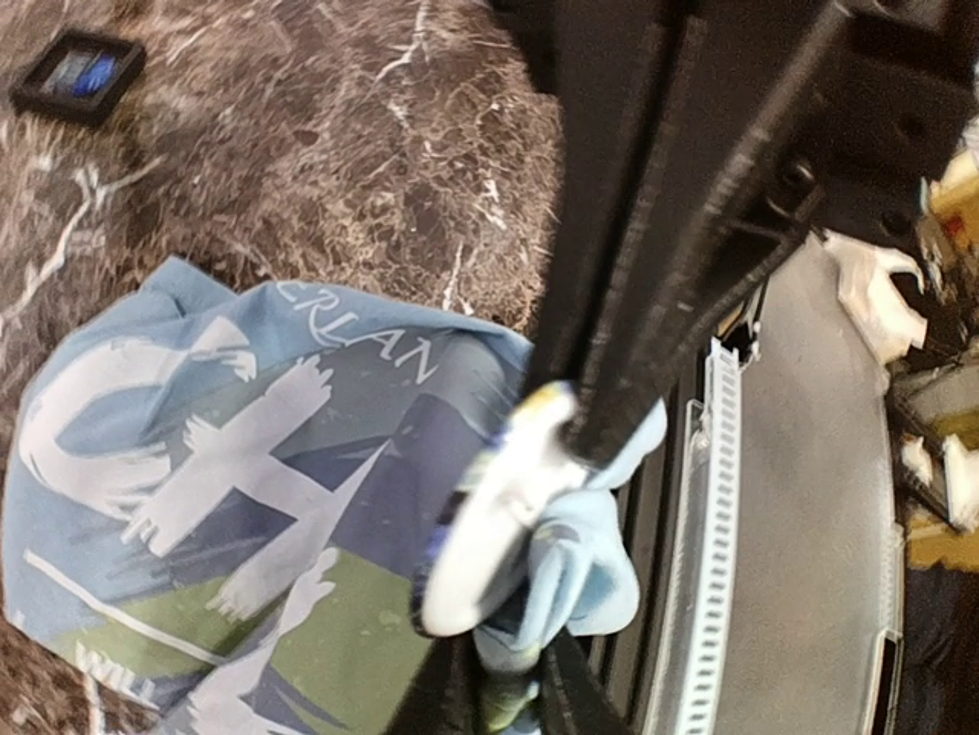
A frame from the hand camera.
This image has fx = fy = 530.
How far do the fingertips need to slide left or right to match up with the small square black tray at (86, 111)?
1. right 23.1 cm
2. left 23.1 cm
2
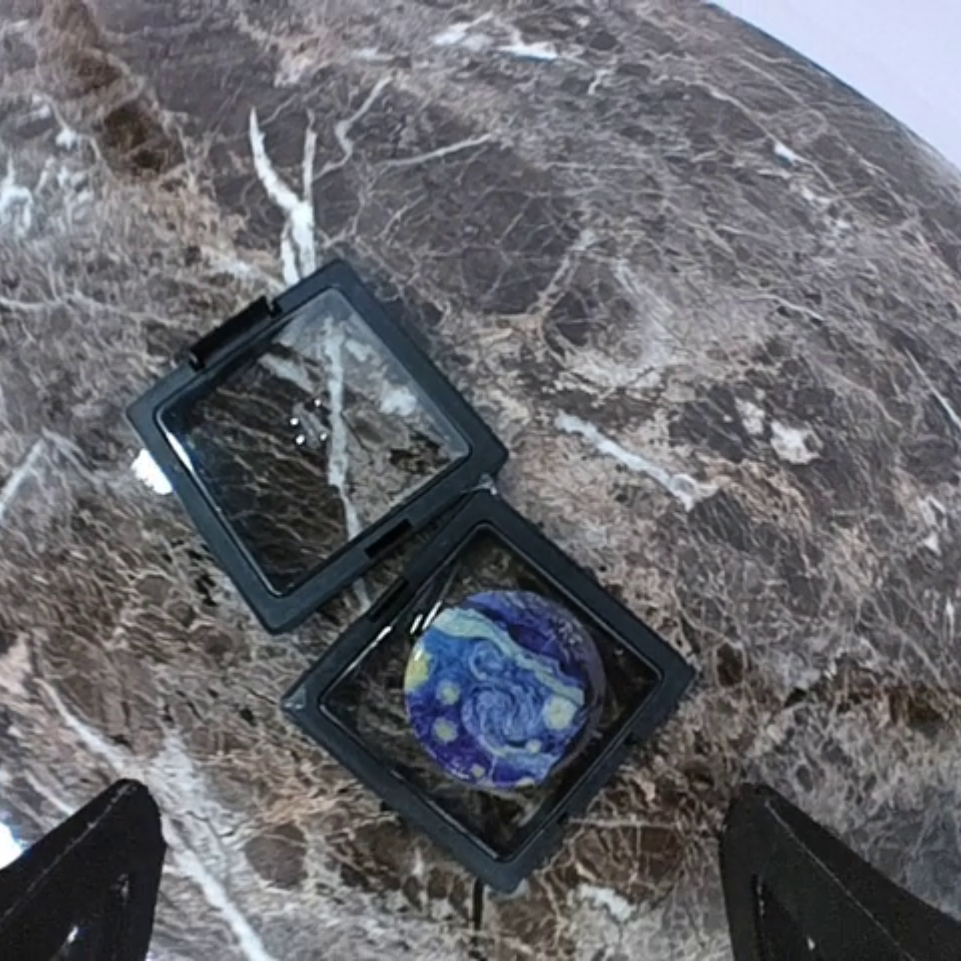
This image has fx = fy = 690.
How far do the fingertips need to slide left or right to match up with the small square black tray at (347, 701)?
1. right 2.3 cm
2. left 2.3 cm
2
